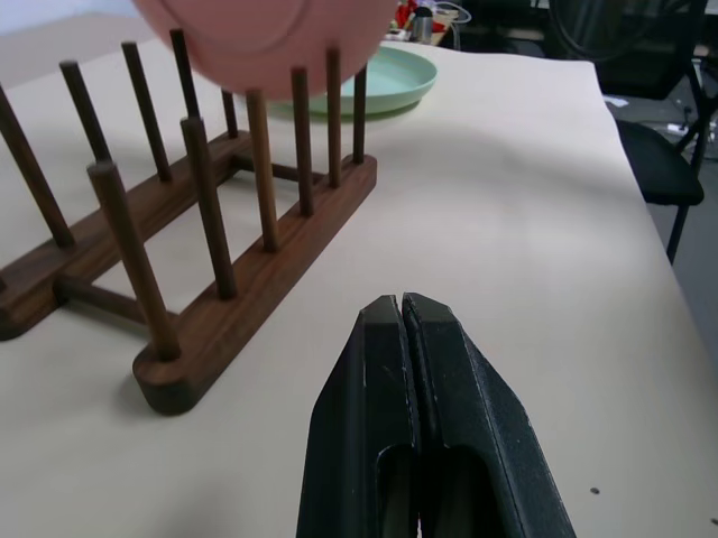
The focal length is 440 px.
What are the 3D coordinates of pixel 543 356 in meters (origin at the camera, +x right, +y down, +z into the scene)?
(0.081, 0.038, 0.194)

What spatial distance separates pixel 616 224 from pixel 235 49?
259 millimetres

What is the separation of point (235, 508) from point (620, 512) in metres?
0.126

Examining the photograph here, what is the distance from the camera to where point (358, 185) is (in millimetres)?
282

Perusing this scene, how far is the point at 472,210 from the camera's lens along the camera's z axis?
0.945 ft

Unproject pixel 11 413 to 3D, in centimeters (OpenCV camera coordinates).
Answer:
(-13.2, 5.4, 16.5)

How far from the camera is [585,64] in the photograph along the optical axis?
0.583m

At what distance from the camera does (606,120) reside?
425 mm

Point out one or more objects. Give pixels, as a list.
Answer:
- green plate (370, 84)

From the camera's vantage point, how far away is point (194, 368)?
163 mm

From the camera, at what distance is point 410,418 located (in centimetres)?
6.2

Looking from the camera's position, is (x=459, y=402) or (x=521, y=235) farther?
(x=521, y=235)

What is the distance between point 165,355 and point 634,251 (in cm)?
25.8

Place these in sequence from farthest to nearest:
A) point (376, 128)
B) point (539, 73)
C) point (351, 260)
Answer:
point (539, 73), point (376, 128), point (351, 260)

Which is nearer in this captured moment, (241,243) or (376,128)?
(241,243)

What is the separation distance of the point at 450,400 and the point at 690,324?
0.696ft

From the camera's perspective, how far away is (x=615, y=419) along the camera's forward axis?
17.1 cm

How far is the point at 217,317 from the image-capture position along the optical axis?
181 mm
